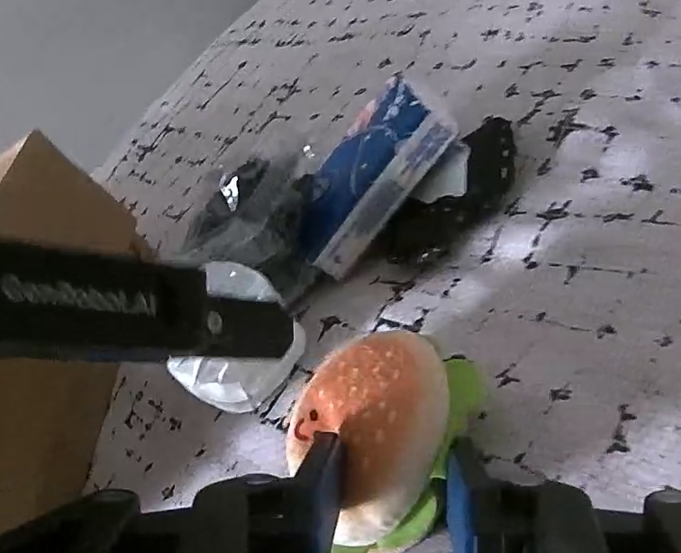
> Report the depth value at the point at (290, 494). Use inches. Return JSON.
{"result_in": 3.9}
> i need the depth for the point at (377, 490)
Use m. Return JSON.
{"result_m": 0.129}
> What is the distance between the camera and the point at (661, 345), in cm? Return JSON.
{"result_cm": 14.9}
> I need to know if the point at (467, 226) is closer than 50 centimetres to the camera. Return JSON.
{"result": true}
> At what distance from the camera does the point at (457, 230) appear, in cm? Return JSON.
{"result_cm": 22.7}
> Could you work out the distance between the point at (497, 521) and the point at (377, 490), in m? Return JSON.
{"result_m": 0.042}
